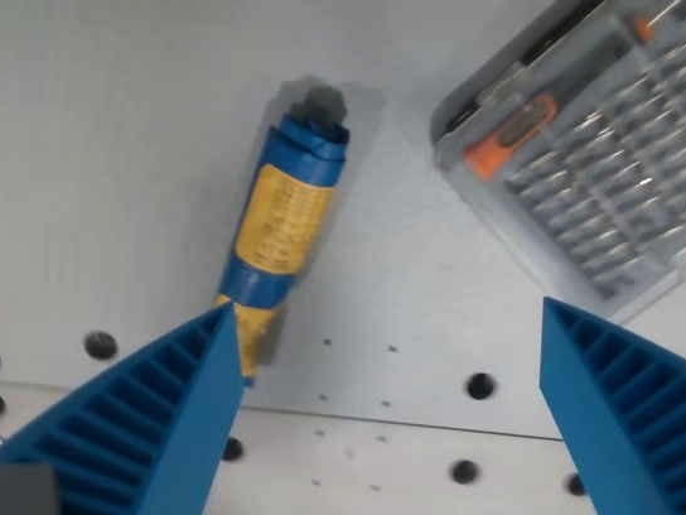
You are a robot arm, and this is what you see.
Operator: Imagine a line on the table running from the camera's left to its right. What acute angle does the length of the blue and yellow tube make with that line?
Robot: 70 degrees
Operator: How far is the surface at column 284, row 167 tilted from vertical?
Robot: 64 degrees
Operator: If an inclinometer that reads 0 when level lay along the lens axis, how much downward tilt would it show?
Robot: 66 degrees
